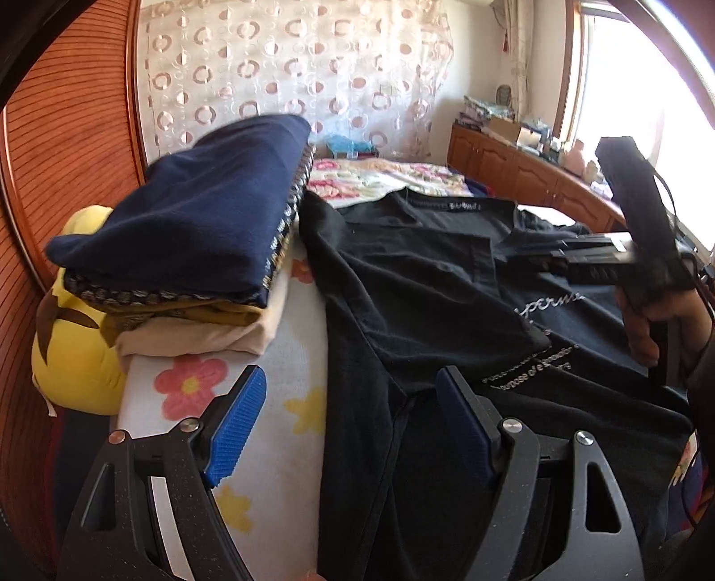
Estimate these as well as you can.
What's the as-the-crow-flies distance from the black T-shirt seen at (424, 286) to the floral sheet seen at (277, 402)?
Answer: about 13.5 centimetres
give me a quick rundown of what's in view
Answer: A dark garment is spread out on a bed, with more dark clothes behind it and a stack of folded fabric to the left. A hand on the right holds a black handheld device, and a yellow plush-looking item is tucked by the stack. Behind the bed are a patterned curtain and a wooden cabinet with clutter on top, next to a bright window.
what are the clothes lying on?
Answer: A bed with a floral sheet
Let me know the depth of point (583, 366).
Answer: about 15.9 centimetres
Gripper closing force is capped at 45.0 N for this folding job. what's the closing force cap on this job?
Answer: The closing force is capped at 45.0 N.
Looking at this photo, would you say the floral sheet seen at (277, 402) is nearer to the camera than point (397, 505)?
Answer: no
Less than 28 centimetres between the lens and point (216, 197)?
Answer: yes
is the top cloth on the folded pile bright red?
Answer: No, the top cloth on the pile is navy blue.
